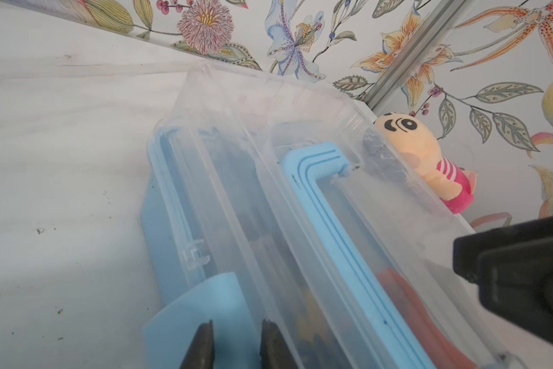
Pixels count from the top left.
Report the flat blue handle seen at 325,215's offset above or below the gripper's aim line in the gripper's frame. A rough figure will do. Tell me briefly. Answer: Move the gripper 2 centimeters up.
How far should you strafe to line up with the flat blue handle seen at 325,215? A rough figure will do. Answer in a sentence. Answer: In the left-right direction, the flat blue handle seen at 325,215 is displaced from the claw by 4 centimeters right.
